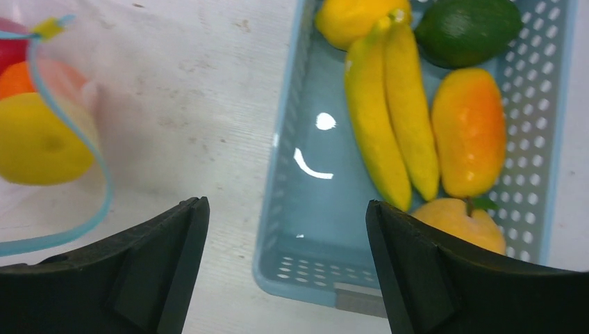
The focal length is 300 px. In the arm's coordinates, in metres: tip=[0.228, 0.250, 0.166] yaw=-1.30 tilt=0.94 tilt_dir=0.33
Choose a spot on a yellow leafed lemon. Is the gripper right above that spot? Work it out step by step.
Yellow leafed lemon: pixel (46, 156)
Spot straight below the gripper: (301, 195)
Error right in the picture ≈ -0.186 m
Error up in the picture ≈ 0.031 m
Picture right, in the arm's axes = (cos(yaw), sin(yaw)) = (cos(-1.30), sin(-1.30)) = (0.267, -0.964)
Picture up, in the arm's axes = (-sin(yaw), cos(yaw)) = (0.964, 0.267)
Move = error right × picture right + error up × picture up = -0.186 × (0.267, -0.964) + 0.031 × (0.964, 0.267) = (-0.020, 0.188) m
Target = tip + move = (0.228, 0.250) + (-0.020, 0.188) = (0.208, 0.438) m
Distance to move = √((-0.020)² + 0.188²) = 0.189 m
Lined up (within 0.02 m)? 0.189 ≥ 0.02, so no
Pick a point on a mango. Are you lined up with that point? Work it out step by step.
Mango: pixel (467, 108)
Spot straight below the gripper: (301, 195)
Error right in the picture ≈ 0.143 m
Error up in the picture ≈ 0.075 m
Picture right, in the arm's axes = (cos(yaw), sin(yaw)) = (cos(-1.30), sin(-1.30)) = (0.267, -0.964)
Picture up, in the arm's axes = (-sin(yaw), cos(yaw)) = (0.964, 0.267)
Move = error right × picture right + error up × picture up = 0.143 × (0.267, -0.964) + 0.075 × (0.964, 0.267) = (0.110, -0.118) m
Target = tip + move = (0.228, 0.250) + (0.110, -0.118) = (0.338, 0.132) m
Distance to move = √(0.110² + (-0.118)²) = 0.161 m
Lined up (within 0.02 m)? 0.161 ≥ 0.02, so no
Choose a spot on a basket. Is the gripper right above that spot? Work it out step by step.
Basket: pixel (313, 264)
Spot straight below the gripper: (301, 195)
Error right in the picture ≈ 0.012 m
Error up in the picture ≈ -0.062 m
Picture right, in the arm's axes = (cos(yaw), sin(yaw)) = (cos(-1.30), sin(-1.30)) = (0.267, -0.964)
Picture up, in the arm's axes = (-sin(yaw), cos(yaw)) = (0.964, 0.267)
Move = error right × picture right + error up × picture up = 0.012 × (0.267, -0.964) + (-0.062) × (0.964, 0.267) = (-0.057, -0.028) m
Target = tip + move = (0.228, 0.250) + (-0.057, -0.028) = (0.171, 0.222) m
Distance to move = √((-0.057)² + (-0.028)²) = 0.064 m
Lined up (within 0.02 m)? 0.064 ≥ 0.02, so no
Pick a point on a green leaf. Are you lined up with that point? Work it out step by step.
Green leaf: pixel (483, 203)
Spot straight below the gripper: (301, 195)
Error right in the picture ≈ 0.159 m
Error up in the picture ≈ -0.006 m
Picture right, in the arm's axes = (cos(yaw), sin(yaw)) = (cos(-1.30), sin(-1.30)) = (0.267, -0.964)
Picture up, in the arm's axes = (-sin(yaw), cos(yaw)) = (0.964, 0.267)
Move = error right × picture right + error up × picture up = 0.159 × (0.267, -0.964) + (-0.006) × (0.964, 0.267) = (0.037, -0.155) m
Target = tip + move = (0.228, 0.250) + (0.037, -0.155) = (0.265, 0.095) m
Distance to move = √(0.037² + (-0.155)²) = 0.159 m
Lined up (within 0.02 m)? 0.159 ≥ 0.02, so no
